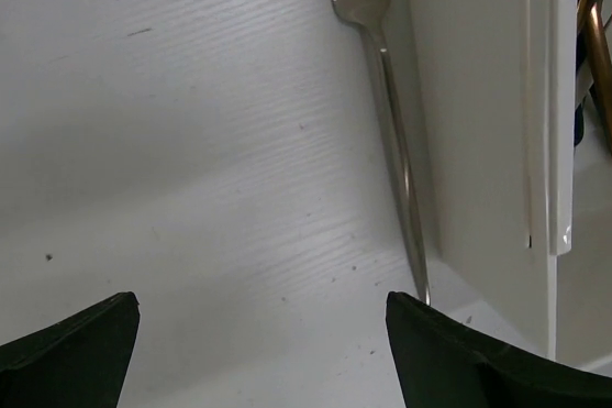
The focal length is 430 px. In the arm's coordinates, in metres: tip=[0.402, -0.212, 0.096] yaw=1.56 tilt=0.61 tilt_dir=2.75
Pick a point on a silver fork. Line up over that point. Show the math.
Silver fork: pixel (362, 6)
Going straight down, the gripper lands at: (226, 239)
Error right in the image ≈ 0.065 m
Error up in the image ≈ 0.108 m
Image right, in the arm's axes = (cos(yaw), sin(yaw)) = (cos(1.56), sin(1.56)) = (0.011, 1.000)
Image up, in the arm's axes = (-sin(yaw), cos(yaw)) = (-1.000, 0.011)
Move = error right * image right + error up * image up = 0.065 * (0.011, 1.000) + 0.108 * (-1.000, 0.011) = (-0.107, 0.066) m
Goal = tip + move = (0.402, -0.212) + (-0.107, 0.066) = (0.295, -0.146) m
Distance to move = sqrt((-0.107)^2 + 0.066^2) = 0.126 m
Lined up to begin with (within 0.02 m)? 0.126 >= 0.02, so no
